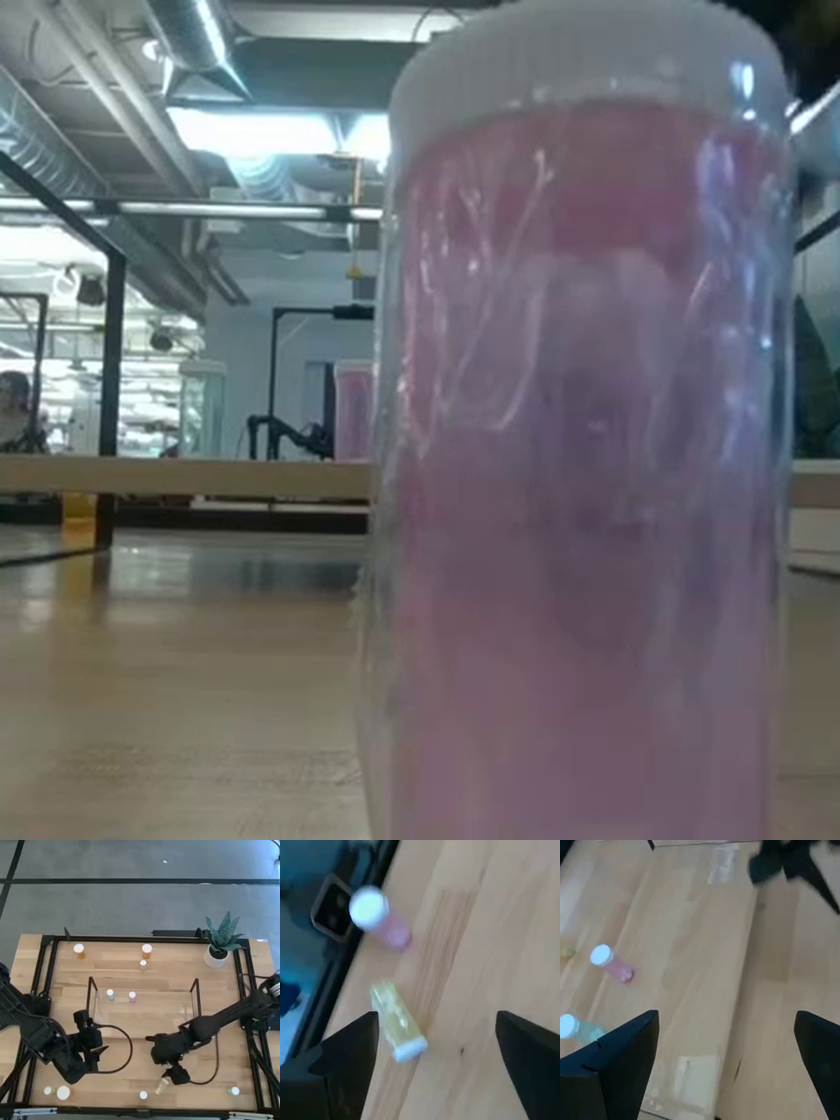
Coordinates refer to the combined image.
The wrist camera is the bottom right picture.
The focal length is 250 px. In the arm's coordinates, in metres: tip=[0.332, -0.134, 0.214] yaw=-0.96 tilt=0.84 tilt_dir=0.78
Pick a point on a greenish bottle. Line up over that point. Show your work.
Greenish bottle: pixel (577, 1029)
Going straight down, the gripper lands at: (748, 1080)
Offset right in the image ≈ -0.176 m
Offset up in the image ≈ 0.046 m
Image right, in the arm's axes = (cos(yaw), sin(yaw)) = (cos(-0.96), sin(-0.96)) = (0.574, -0.819)
Image up, in the arm's axes = (-sin(yaw), cos(yaw)) = (0.819, 0.574)
Move = offset right * image right + offset up * image up = -0.176 * (0.574, -0.819) + 0.046 * (0.819, 0.574) = (-0.063, 0.171) m
Goal = tip + move = (0.332, -0.134) + (-0.063, 0.171) = (0.269, 0.037) m
Length of the move = sqrt((-0.063)^2 + 0.171^2) = 0.182 m
Lined up to begin with (within 0.02 m)? 0.182 >= 0.02, so no
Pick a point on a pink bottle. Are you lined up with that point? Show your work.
Pink bottle: pixel (611, 963)
Going straight down, the gripper lands at: (748, 1080)
Offset right in the image ≈ -0.148 m
Offset up in the image ≈ 0.127 m
Image right, in the arm's axes = (cos(yaw), sin(yaw)) = (cos(-0.96), sin(-0.96)) = (0.574, -0.819)
Image up, in the arm's axes = (-sin(yaw), cos(yaw)) = (0.819, 0.574)
Move = offset right * image right + offset up * image up = -0.148 * (0.574, -0.819) + 0.127 * (0.819, 0.574) = (0.019, 0.194) m
Goal = tip + move = (0.332, -0.134) + (0.019, 0.194) = (0.351, 0.060) m
Length of the move = sqrt(0.019^2 + 0.194^2) = 0.195 m
Lined up (within 0.02 m)? 0.195 >= 0.02, so no
